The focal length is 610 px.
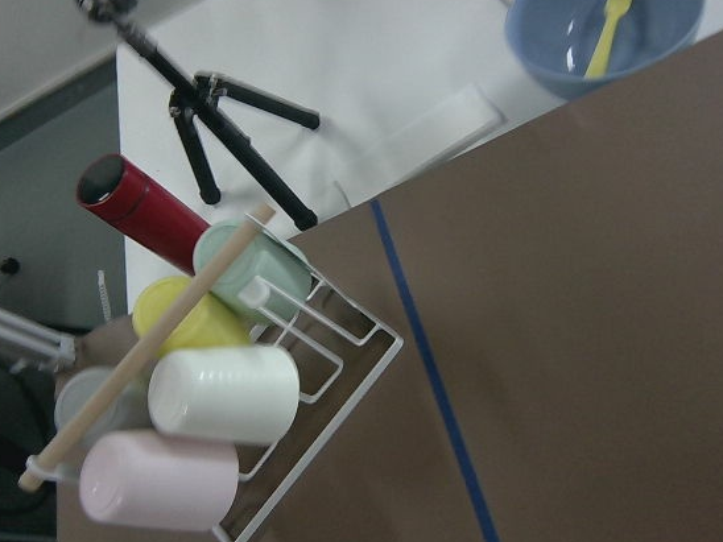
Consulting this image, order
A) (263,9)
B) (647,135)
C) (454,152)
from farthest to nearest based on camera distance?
(263,9) > (454,152) > (647,135)

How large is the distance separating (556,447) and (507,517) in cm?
6.1

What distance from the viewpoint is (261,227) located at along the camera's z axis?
0.430m

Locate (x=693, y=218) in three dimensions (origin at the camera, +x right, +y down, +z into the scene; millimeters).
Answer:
(262, -42, 475)

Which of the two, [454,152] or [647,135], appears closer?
[647,135]

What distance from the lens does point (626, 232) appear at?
49.2 cm

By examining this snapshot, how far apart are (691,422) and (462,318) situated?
0.186 meters

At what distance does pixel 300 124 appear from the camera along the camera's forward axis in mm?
821

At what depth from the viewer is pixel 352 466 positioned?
50.4 centimetres

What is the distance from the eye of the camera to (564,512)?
1.401 feet

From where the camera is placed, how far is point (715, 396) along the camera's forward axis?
41.8 cm

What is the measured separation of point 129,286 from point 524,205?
0.527 m

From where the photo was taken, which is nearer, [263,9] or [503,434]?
[503,434]

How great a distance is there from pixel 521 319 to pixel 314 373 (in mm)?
186

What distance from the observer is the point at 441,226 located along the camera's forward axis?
56.6cm

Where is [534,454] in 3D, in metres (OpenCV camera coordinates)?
(0.128, 0.135, 0.451)

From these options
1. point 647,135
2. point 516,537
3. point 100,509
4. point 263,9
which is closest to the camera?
point 100,509

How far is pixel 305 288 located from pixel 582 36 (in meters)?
0.445

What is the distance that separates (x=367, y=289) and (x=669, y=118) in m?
0.304

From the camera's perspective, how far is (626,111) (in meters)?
0.537

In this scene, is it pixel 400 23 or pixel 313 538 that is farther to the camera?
pixel 400 23

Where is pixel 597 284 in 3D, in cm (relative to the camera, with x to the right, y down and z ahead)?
(18.8, 1.1, 48.4)

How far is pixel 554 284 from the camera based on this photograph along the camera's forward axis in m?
0.498
